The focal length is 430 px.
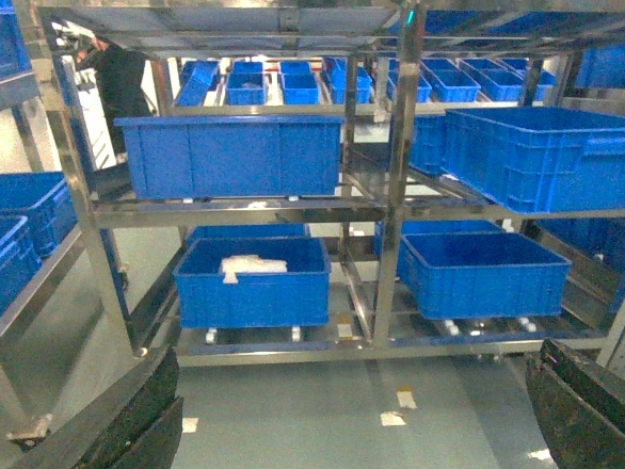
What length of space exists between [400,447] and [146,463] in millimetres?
1260

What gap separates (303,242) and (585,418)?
1.372 m

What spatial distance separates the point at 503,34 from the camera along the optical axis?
1.054 metres

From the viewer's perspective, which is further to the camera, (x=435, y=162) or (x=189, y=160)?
(x=435, y=162)

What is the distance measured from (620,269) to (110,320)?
5.057 ft

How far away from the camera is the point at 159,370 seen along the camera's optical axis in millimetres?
90

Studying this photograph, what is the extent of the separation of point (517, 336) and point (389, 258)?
49.5 cm

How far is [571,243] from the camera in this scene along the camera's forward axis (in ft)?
5.202

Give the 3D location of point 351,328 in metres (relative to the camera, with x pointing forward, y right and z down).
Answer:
(1.572, 0.143, 0.349)

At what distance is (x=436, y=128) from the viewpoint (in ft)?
4.016

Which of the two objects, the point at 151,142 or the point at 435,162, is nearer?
the point at 151,142

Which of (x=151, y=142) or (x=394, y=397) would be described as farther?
(x=394, y=397)

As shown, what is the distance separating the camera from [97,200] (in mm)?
943

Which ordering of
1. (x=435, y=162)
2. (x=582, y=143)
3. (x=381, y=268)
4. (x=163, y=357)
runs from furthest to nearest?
(x=435, y=162)
(x=381, y=268)
(x=582, y=143)
(x=163, y=357)

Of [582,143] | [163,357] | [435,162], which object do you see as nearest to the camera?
[163,357]

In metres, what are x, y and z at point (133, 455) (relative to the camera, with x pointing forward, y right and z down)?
(0.081, -0.034, 0.043)

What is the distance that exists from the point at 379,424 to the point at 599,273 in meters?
0.885

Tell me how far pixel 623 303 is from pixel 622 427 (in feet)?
4.247

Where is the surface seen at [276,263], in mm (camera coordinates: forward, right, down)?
(1198, -99, 83)

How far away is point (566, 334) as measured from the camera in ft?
3.959

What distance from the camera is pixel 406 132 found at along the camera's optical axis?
0.866 m

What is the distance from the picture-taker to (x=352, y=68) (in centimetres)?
146.5

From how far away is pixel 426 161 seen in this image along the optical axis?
1.319 m
